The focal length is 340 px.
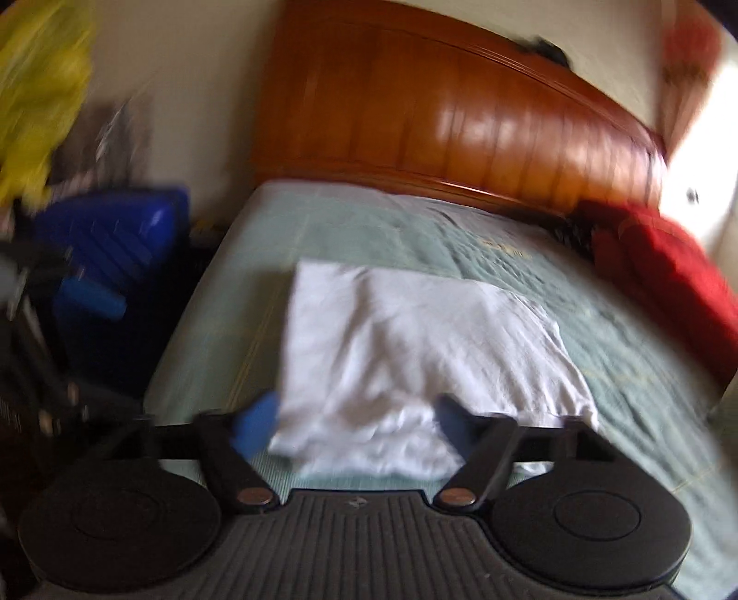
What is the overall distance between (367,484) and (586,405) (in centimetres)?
18.9

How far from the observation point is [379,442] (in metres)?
0.18

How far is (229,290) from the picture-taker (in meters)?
0.30

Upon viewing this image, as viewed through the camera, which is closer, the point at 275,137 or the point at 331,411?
the point at 331,411

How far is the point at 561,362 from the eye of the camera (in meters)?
0.27

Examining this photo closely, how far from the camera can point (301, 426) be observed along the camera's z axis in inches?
7.10

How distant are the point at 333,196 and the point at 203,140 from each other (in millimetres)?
487

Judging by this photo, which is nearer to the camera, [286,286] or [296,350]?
[296,350]

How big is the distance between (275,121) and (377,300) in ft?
2.21

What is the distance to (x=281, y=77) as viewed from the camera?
26.48 inches

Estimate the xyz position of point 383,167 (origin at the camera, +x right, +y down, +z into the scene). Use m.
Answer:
(0.064, -0.386, 0.822)

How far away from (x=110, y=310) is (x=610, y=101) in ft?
4.65

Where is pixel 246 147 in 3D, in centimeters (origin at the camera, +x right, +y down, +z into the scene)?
(-30.9, -47.3, 83.1)

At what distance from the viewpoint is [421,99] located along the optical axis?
744mm

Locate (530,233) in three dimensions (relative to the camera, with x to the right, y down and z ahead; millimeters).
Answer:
(450, -221, 801)

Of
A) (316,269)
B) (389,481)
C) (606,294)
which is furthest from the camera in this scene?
(606,294)

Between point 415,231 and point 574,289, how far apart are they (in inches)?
12.02

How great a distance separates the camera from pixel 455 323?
0.943ft

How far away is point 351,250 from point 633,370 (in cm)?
39.8

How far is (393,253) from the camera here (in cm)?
43.7

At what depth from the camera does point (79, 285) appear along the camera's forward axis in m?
0.19

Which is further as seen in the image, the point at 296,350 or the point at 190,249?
the point at 190,249

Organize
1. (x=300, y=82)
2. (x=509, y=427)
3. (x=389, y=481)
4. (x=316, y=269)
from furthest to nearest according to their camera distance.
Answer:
(x=300, y=82)
(x=316, y=269)
(x=389, y=481)
(x=509, y=427)
